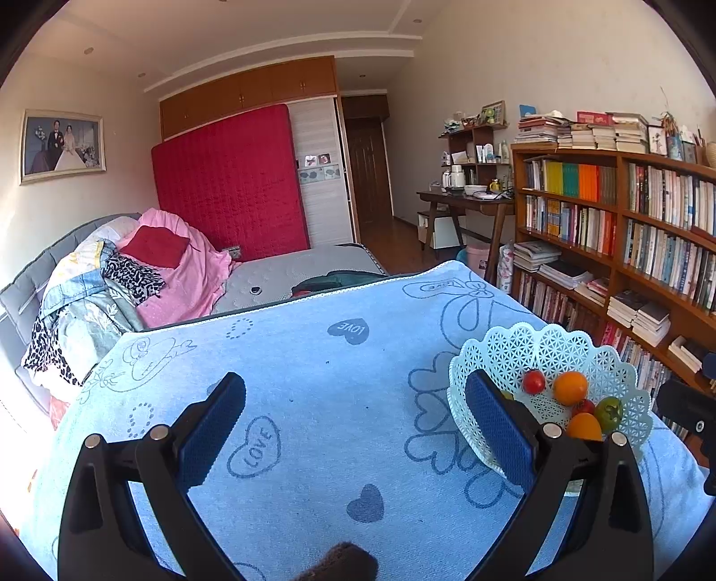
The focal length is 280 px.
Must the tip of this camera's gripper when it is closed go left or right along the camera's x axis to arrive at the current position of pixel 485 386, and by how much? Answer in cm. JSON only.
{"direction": "right", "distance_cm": 5.1}

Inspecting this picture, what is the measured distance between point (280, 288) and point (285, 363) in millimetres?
1252

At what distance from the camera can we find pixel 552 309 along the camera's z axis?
55.50 inches

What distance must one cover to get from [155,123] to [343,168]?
2.707 metres

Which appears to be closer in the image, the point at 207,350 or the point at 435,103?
the point at 207,350

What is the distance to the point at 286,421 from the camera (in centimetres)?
27.5

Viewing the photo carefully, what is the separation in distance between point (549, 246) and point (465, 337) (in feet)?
5.287

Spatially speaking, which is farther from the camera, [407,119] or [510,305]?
[407,119]

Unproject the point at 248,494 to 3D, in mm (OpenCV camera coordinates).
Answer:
(-99, 183, 190)

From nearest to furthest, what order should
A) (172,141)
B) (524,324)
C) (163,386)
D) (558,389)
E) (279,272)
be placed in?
(558,389) < (524,324) < (163,386) < (279,272) < (172,141)

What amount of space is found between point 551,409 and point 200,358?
49.1 cm

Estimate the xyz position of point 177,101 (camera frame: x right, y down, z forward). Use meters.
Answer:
(-2.378, -2.589, 2.407)

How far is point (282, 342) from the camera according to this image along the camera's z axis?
423 millimetres

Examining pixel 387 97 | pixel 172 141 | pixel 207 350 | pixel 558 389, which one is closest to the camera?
pixel 558 389

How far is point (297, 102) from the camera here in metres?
2.696

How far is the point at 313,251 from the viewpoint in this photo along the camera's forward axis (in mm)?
2252

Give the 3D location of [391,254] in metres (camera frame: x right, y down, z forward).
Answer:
(0.426, -0.476, 3.229)

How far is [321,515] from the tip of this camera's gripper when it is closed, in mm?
156

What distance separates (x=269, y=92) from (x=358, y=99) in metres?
2.169

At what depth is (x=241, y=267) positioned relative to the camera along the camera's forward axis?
2.148 metres

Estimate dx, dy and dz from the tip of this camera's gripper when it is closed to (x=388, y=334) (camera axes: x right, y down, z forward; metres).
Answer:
(0.049, 0.023, 0.268)

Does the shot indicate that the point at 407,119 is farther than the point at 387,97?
No

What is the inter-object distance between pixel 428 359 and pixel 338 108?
3.529m

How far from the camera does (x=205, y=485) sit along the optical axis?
19.3 cm

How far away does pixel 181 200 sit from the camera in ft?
8.798

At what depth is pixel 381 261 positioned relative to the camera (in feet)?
9.980

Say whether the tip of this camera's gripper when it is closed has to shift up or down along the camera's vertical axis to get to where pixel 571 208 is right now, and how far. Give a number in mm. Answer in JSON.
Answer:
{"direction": "up", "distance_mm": 510}
